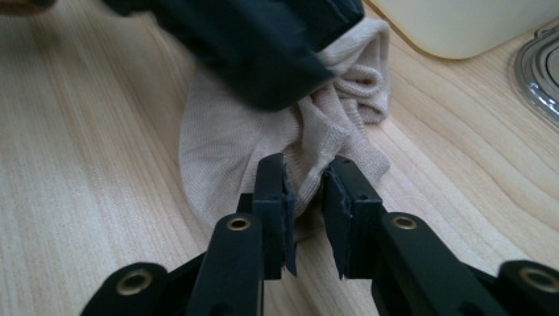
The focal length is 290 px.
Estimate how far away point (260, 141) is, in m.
0.102
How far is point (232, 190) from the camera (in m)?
0.098
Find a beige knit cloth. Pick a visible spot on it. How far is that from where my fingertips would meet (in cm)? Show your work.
Where the fingertips would meet: pixel (301, 174), depth ≈ 11.2 cm
Beige knit cloth: pixel (231, 134), depth ≈ 10.3 cm
Forward = object depth − fingertip depth = 10.3 − 11.2 = -0.9 cm
Right of the fingertips ≈ -2.6 cm
Down from the fingertips ≈ -1.5 cm
Distance = √(forward² + right² + down²) = √((-0.9)² + (-2.6)² + (-1.5)²) = 3.1 cm
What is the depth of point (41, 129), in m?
0.125
